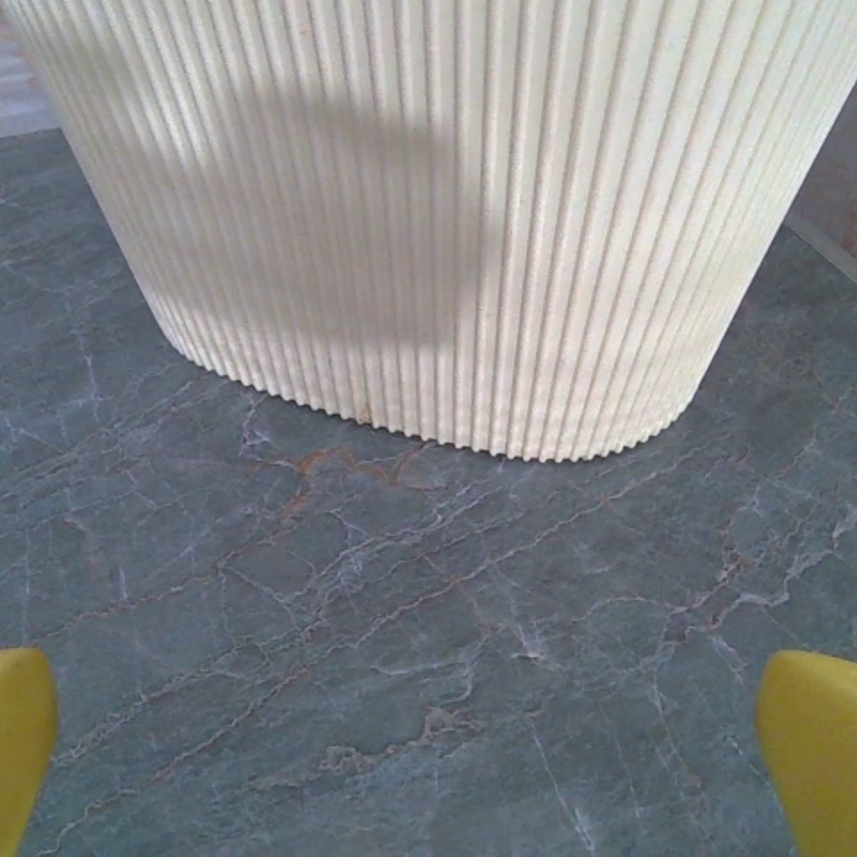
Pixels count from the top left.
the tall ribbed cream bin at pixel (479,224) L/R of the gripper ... right
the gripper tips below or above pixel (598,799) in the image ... above
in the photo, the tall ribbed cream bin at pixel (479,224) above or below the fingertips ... above
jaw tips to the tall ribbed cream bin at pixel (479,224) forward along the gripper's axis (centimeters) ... 8.0
